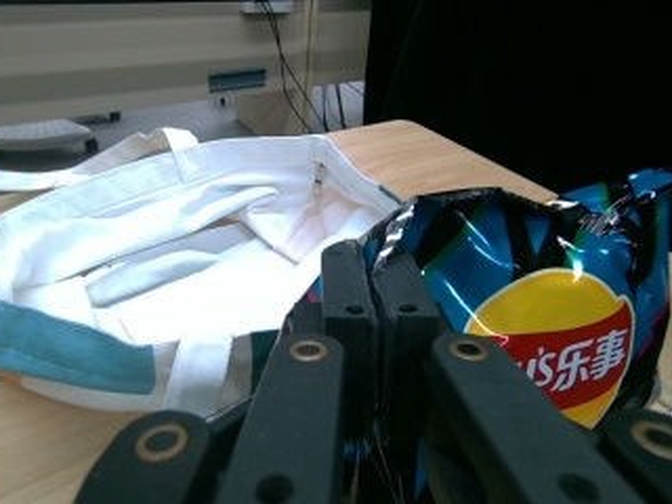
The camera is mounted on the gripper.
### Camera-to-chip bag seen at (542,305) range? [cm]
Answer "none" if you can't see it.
Roughly 11.4 cm

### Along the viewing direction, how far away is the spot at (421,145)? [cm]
Roughly 56.4 cm

